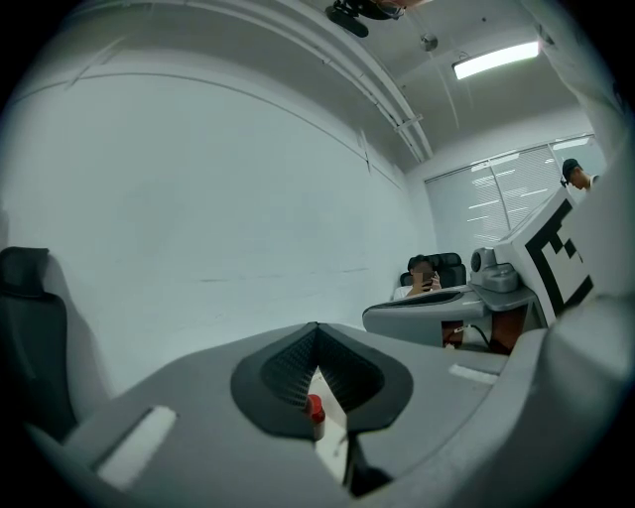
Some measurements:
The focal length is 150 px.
The spot at pixel (x=293, y=133) has a depth from the camera of 77 centimetres.
The camera depth at the spot at pixel (x=277, y=290) is 61 centimetres.
Relative to the camera, the spot at pixel (x=316, y=244) sits at a depth of 77 centimetres.
